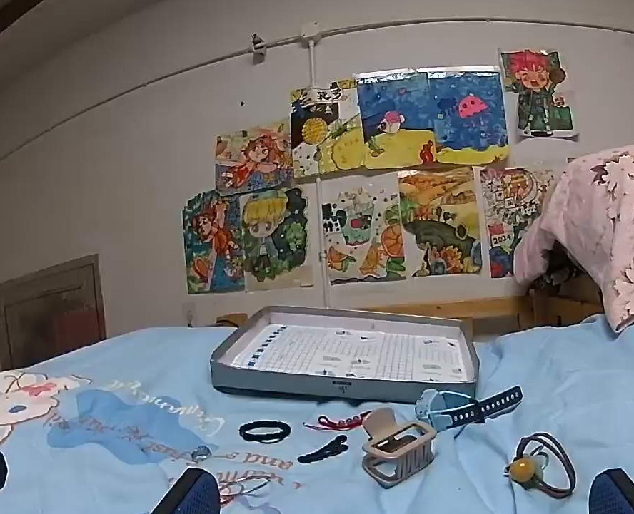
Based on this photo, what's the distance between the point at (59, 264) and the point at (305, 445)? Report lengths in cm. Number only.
190.5

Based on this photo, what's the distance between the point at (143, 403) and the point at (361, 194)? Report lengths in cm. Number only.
112.7

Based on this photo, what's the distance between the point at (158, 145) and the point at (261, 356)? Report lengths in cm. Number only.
138.1

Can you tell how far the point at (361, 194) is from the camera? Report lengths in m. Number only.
1.485

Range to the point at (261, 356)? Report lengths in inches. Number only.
24.9

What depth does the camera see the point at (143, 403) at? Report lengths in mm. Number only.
489

